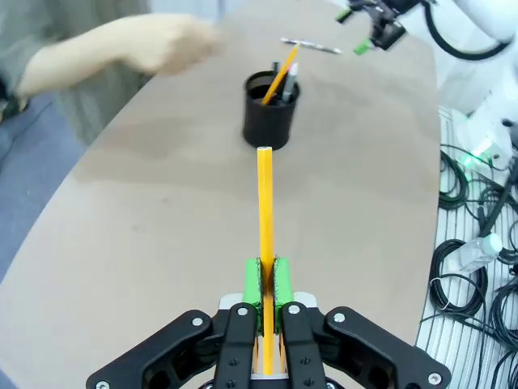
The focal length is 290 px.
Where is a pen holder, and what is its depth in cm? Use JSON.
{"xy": [267, 125], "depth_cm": 41.8}
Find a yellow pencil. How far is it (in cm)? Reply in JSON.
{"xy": [270, 92], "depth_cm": 42.0}
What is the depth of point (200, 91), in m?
0.520
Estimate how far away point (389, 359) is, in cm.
7.5
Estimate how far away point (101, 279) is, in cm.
35.1
